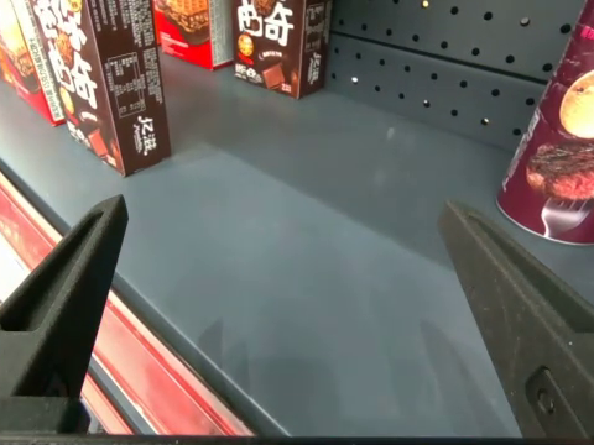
<question>I'd like to know the distance between the brown biscuit boxes at [98, 74] and the surface at [134, 76].
A. 0.6 cm
B. 1.1 cm
C. 2.3 cm
D. 0.3 cm</question>
<answer>C. 2.3 cm</answer>
<question>How far off is the surface at [192, 168] from whoever took this picture?
A. 135.5 cm
B. 64.8 cm
C. 31.0 cm
D. 283.2 cm</question>
<answer>C. 31.0 cm</answer>
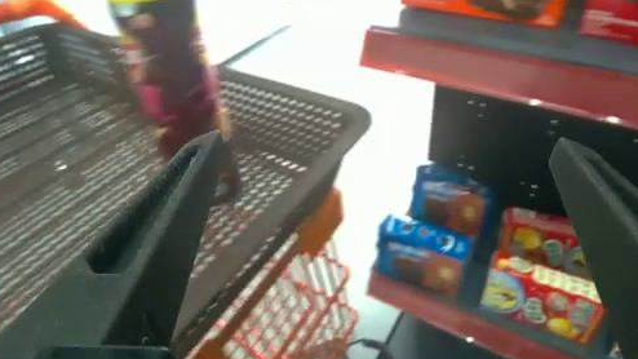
<question>I'd like to know the distance between the surface at [145, 154] and the surface at [72, 231].
A. 1.5 cm
B. 5.6 cm
C. 2.9 cm
D. 10.9 cm</question>
<answer>D. 10.9 cm</answer>
<question>How far off is the surface at [31, 242] from whoever took this picture?
A. 319.5 cm
B. 162.9 cm
C. 83.1 cm
D. 42.4 cm</question>
<answer>D. 42.4 cm</answer>
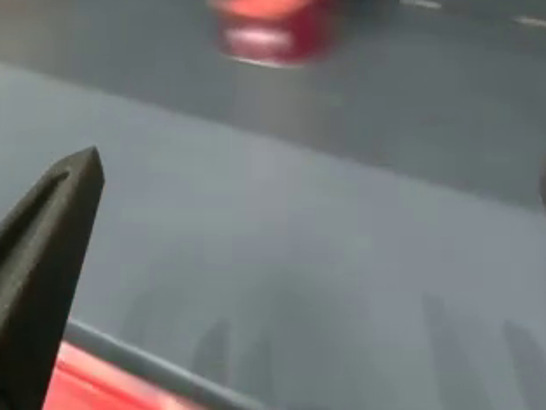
<question>I'd like to know the distance between the surface at [178, 367] and the shelf board at [307, 222].
A. 24.5 cm
B. 5.3 cm
C. 8.8 cm
D. 14.7 cm</question>
<answer>C. 8.8 cm</answer>
<question>How far off is the shelf board at [307, 222] from whoever took this picture?
A. 26.2 cm
B. 13.1 cm</question>
<answer>A. 26.2 cm</answer>
